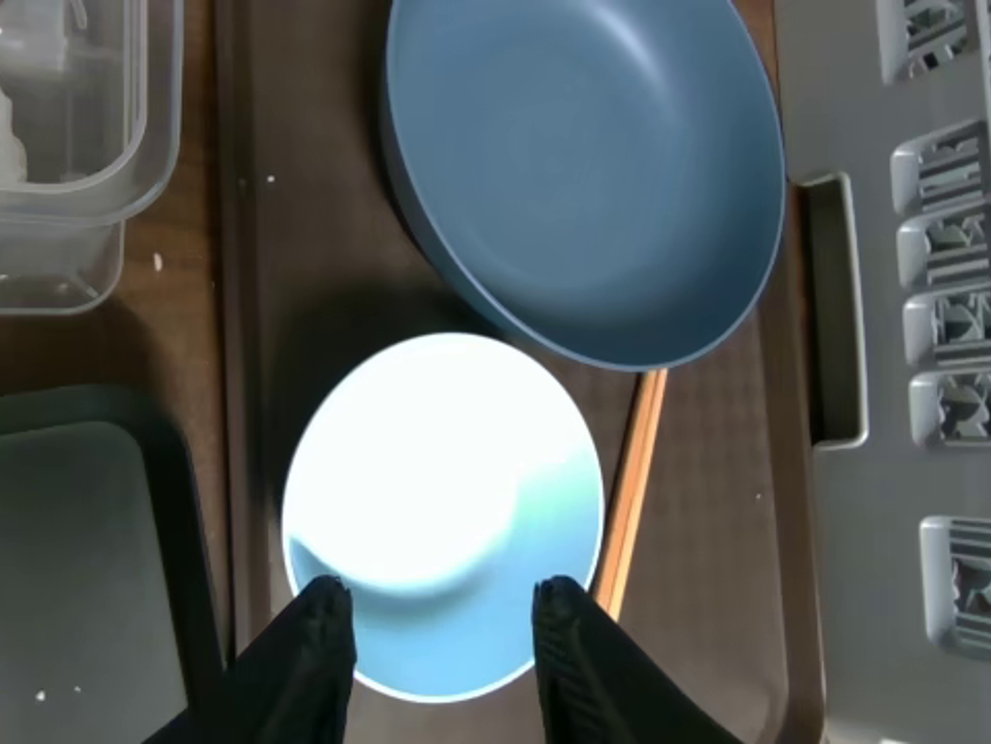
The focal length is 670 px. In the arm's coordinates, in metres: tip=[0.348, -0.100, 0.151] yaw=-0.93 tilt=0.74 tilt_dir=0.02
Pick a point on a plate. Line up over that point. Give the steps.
Plate: at (444, 503)
Going straight down, the gripper lands at: (223, 519)
Gap right in the picture ≈ 0.082 m
Gap up in the picture ≈ 0.003 m
Picture right, in the arm's axes = (cos(yaw), sin(yaw)) = (cos(-0.93), sin(-0.93)) = (0.598, -0.802)
Picture up, in the arm's axes = (-sin(yaw), cos(yaw)) = (0.802, 0.598)
Move = gap right × picture right + gap up × picture up = 0.082 × (0.598, -0.802) + 0.003 × (0.802, 0.598) = (0.051, -0.064) m
Target = tip + move = (0.348, -0.100) + (0.051, -0.064) = (0.399, -0.164) m
Length of the move = √(0.051² + (-0.064)²) = 0.082 m
Lined up already (within 0.02 m)? 0.082 ≥ 0.02, so no
